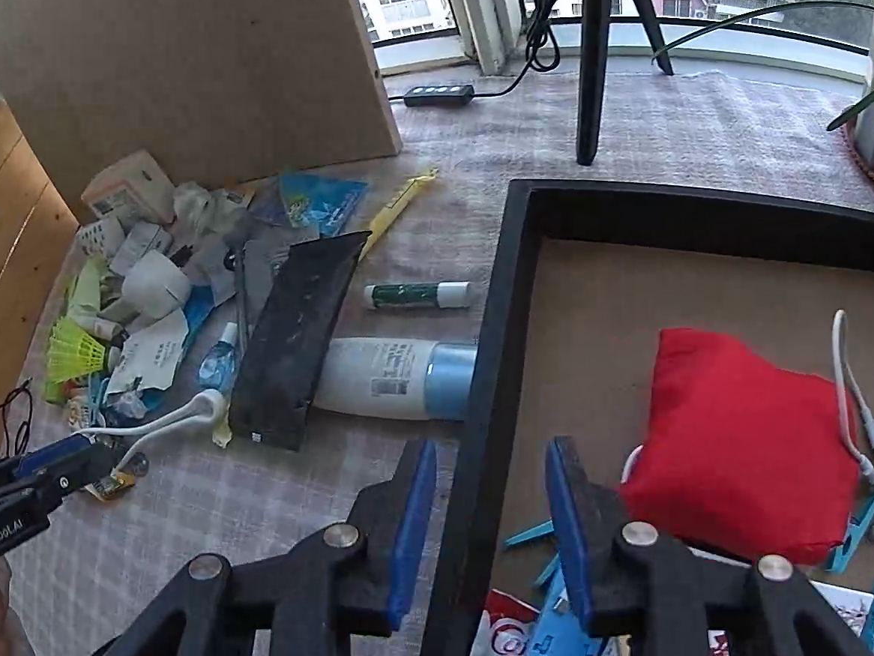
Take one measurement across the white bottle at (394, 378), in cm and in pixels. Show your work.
Physical size ≈ 4.3 cm
Edge pixels: (391, 417), (398, 339)
Size in pixels = √((398 − 391)² + (417 − 339)²) = 78 px
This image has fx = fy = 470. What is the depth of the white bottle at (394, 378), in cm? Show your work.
Depth = focal length × physical size ÷ size in pixels = 470 × 4.3 ÷ 78 = 25.9 cm
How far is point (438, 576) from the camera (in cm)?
17.6
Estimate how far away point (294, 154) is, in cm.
37.2
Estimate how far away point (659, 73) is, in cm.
35.7
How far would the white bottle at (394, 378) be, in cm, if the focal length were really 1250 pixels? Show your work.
Depth = focal length × physical size ÷ size in pixels = 1250 × 4.3 ÷ 78 = 68.9 cm
